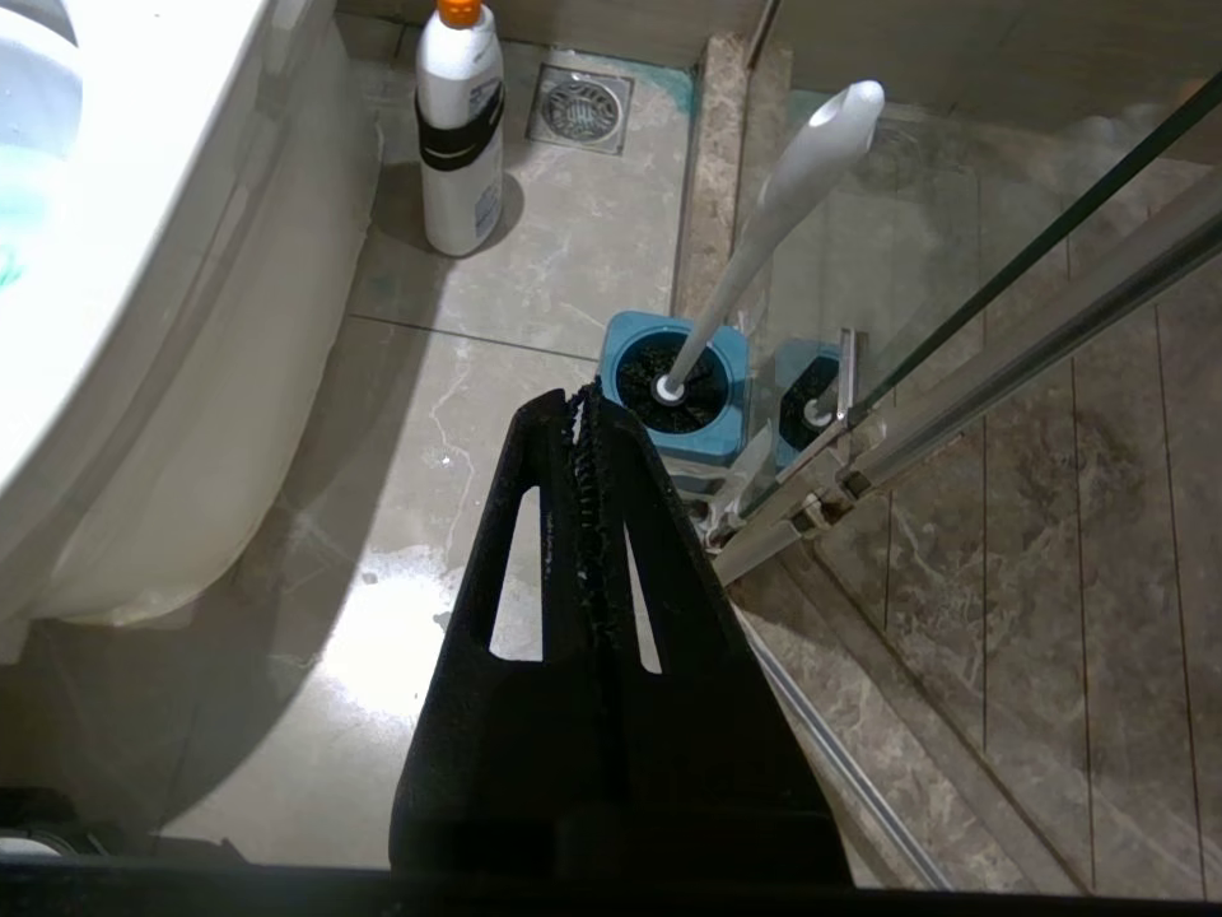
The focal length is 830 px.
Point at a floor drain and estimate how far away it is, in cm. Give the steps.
Position in the image: (583, 99)
Edge pixels: (535, 100), (626, 117)
Apparent size = √((626 − 535)² + (117 − 100)²) = 93 px
Physical size ≈ 9.0 cm
Distance from the camera = focal length × physical size ÷ apparent size = 830 × 9.0 ÷ 93 = 80.3 cm
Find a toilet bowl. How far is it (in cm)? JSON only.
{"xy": [23, 195], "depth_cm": 51.7}
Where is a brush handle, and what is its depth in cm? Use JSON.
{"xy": [826, 148], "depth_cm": 31.7}
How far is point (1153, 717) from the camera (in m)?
0.594
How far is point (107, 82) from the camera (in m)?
0.346
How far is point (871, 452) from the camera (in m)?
0.341
